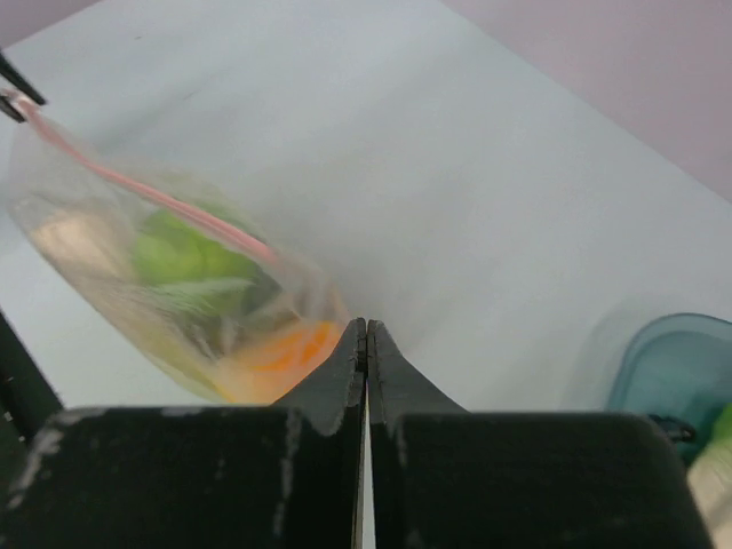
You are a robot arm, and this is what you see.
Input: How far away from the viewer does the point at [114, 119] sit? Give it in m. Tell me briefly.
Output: Close to 0.571 m.
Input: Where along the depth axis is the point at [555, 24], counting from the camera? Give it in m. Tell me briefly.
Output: 0.556 m.
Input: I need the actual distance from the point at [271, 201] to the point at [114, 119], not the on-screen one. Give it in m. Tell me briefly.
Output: Approximately 0.247 m.
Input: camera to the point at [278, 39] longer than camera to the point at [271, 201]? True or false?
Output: true
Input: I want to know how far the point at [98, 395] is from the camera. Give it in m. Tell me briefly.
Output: Somewhere near 0.435 m.
